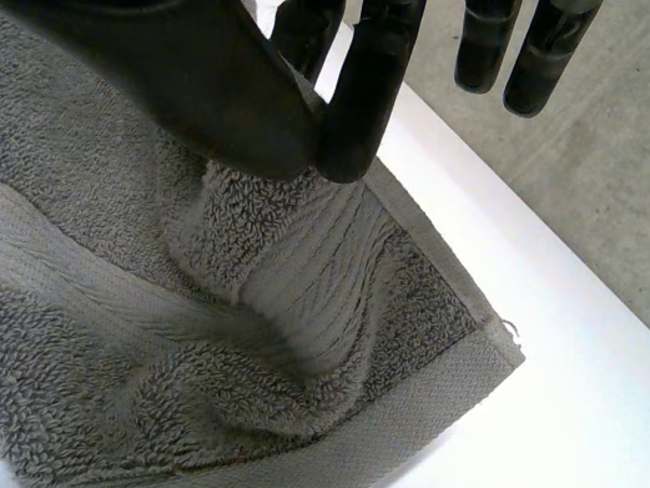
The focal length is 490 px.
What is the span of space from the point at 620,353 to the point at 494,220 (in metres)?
0.178

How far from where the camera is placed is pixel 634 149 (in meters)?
0.568

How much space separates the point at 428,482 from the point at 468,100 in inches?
23.73

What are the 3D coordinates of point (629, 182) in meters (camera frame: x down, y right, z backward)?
(-0.073, 0.363, -0.574)

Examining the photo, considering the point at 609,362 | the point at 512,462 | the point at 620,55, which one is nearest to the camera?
the point at 512,462

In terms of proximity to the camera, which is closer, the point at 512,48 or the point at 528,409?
the point at 528,409

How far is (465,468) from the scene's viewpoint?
23.6cm

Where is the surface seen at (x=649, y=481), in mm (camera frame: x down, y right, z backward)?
(156, 213, -325)

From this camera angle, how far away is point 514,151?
665 mm

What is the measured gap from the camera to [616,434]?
0.345 metres

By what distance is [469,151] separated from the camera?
0.690 meters

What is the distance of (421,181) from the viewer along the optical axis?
19.74 inches

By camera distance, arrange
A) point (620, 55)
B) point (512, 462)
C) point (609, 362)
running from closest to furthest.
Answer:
point (512, 462), point (609, 362), point (620, 55)

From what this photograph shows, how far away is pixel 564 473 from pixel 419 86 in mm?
612

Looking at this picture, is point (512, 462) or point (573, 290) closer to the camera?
point (512, 462)

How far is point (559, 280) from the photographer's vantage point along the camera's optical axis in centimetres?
51.8

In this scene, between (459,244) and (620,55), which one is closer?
(459,244)

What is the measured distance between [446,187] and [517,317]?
0.596ft

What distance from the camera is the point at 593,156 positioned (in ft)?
1.963

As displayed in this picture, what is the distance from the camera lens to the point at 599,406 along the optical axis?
0.362m

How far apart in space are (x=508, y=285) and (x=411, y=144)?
216 mm

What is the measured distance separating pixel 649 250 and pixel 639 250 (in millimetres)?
10

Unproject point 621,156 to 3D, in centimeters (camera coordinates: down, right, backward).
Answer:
(-10.5, 35.7, -57.7)
